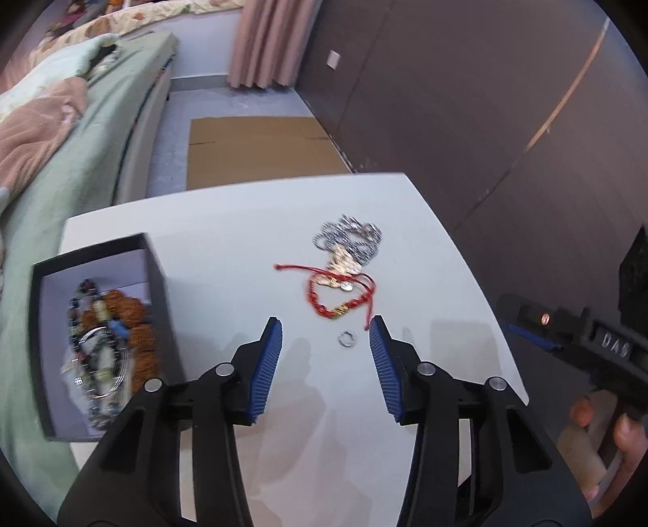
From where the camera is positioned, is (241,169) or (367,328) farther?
(241,169)

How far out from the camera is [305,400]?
160 millimetres

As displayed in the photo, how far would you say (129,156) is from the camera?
0.438 meters

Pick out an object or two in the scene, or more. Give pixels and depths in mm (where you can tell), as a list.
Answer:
- red cord bracelet (338, 294)
- white table (227, 227): 215 mm
- black box (156, 276): 139 mm
- small silver ring (346, 339)

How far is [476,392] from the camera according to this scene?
64 millimetres

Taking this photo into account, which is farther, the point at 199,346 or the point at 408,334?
the point at 408,334

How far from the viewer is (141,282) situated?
6.22 inches

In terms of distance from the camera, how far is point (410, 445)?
156 millimetres

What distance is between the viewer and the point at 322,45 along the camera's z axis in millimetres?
1023

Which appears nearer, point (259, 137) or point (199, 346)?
point (199, 346)

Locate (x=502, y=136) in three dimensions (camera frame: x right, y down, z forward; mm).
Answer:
(449, -312, 449)

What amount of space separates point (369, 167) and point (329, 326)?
35.10 inches

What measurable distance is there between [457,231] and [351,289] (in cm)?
57.8

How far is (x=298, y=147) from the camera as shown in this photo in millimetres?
1062

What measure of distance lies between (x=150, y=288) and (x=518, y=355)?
2.542 feet

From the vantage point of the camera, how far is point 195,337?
159 mm

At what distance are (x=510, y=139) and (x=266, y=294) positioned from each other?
648 mm

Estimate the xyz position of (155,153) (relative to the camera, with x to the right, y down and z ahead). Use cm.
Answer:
(-71.9, -45.5, 81.4)
